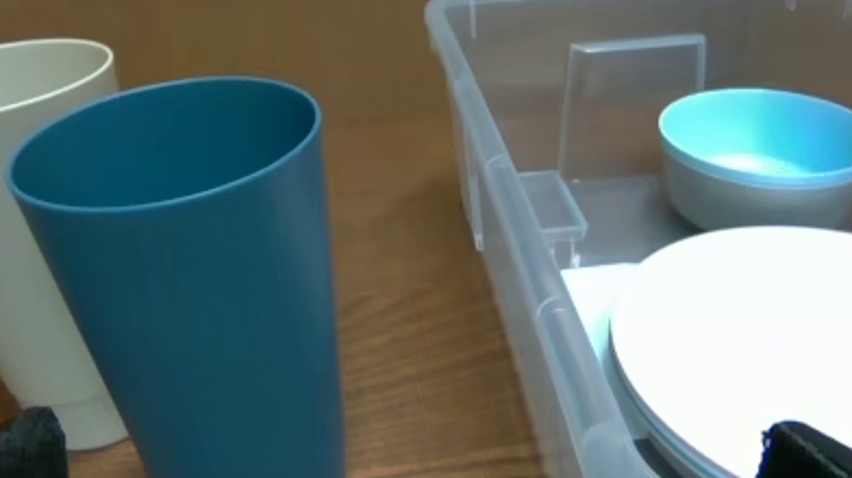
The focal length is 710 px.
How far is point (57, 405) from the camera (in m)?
0.303
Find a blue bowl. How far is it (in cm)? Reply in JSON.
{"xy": [774, 151], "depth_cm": 43.6}
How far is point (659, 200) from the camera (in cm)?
46.9
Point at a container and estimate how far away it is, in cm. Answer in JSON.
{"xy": [572, 55], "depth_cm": 45.7}
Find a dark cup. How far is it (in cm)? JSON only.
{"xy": [205, 229], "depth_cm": 17.5}
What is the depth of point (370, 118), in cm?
62.5
